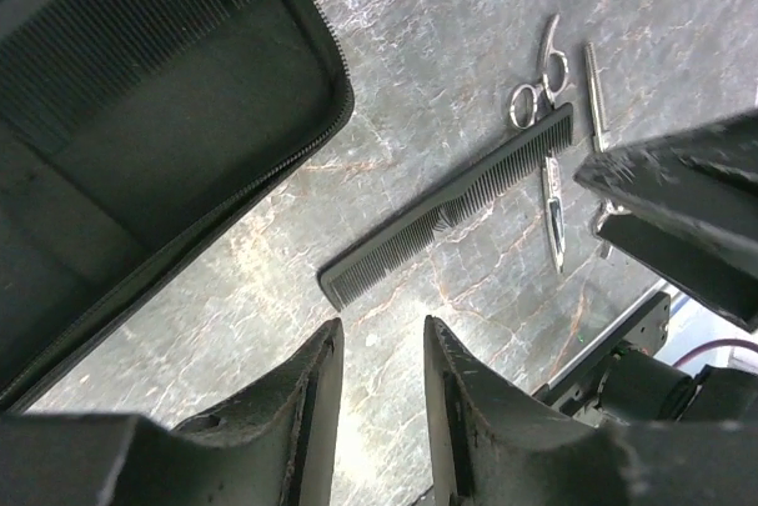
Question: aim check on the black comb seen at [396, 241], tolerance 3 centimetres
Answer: no

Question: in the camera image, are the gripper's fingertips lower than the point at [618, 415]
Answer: no

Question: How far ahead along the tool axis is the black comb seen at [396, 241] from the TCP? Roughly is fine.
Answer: 9 centimetres

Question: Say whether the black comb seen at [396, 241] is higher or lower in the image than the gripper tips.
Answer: higher

